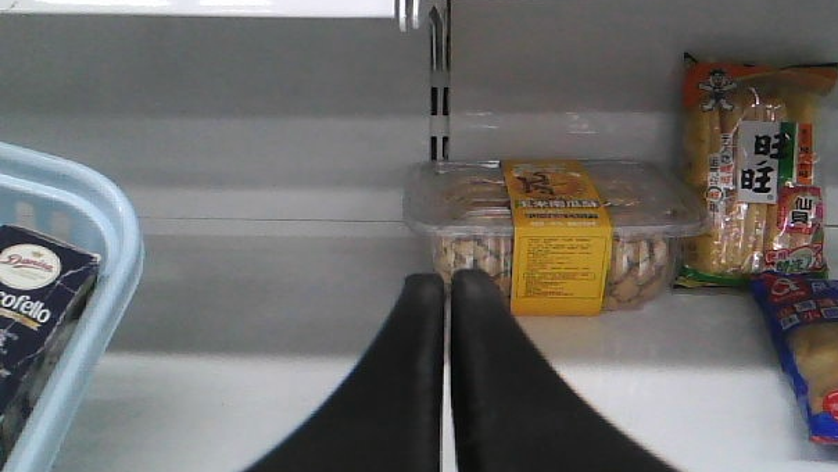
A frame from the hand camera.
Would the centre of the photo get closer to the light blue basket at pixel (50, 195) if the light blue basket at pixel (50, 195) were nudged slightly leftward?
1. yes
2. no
2.

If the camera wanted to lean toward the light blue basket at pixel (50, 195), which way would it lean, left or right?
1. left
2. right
1.

